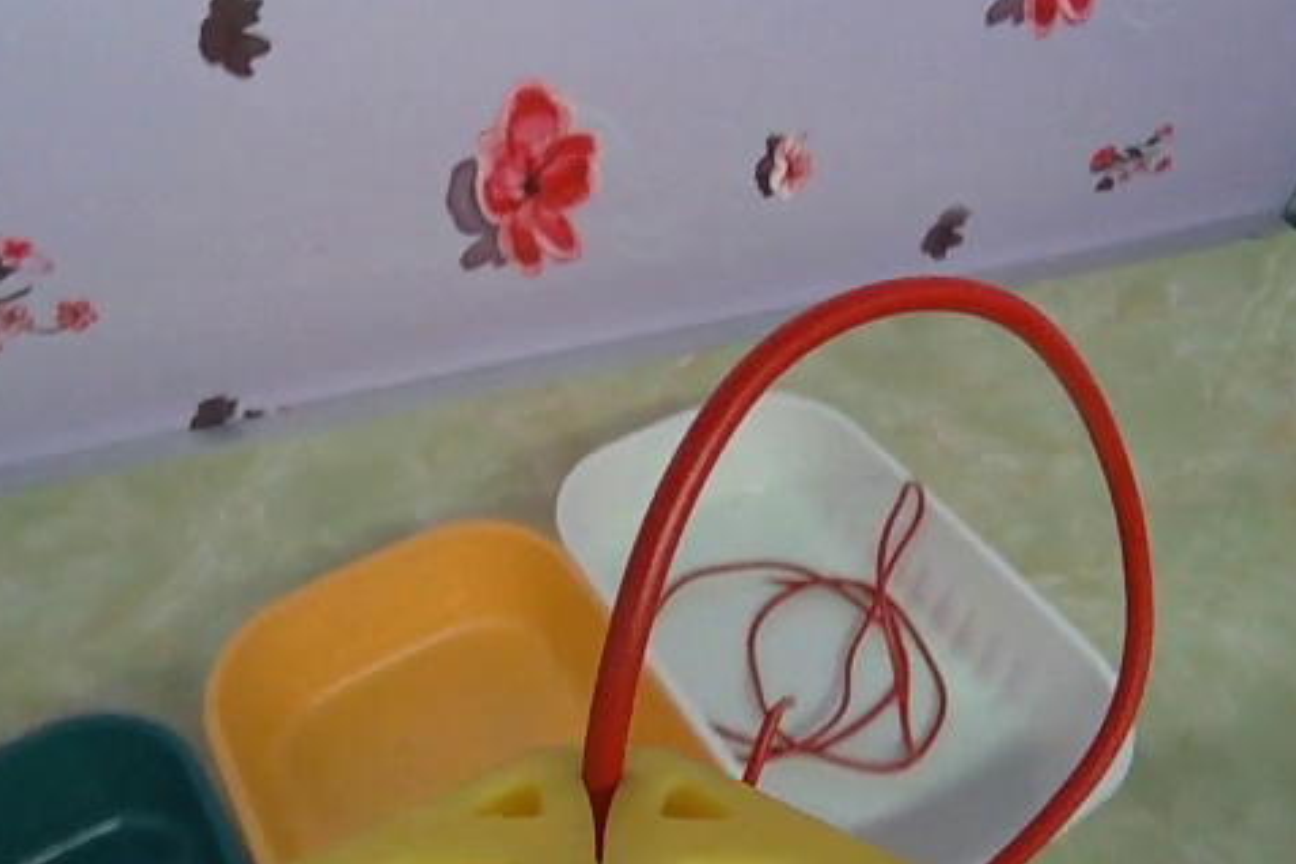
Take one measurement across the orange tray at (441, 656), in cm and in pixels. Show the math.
True size ~ 16.5 cm
Edges: (211, 757), (599, 598)
Apparent size = sqrt((599 - 211)**2 + (757 - 598)**2) = 419 px
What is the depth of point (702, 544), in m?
0.549
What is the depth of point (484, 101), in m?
0.559
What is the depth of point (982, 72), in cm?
63.7
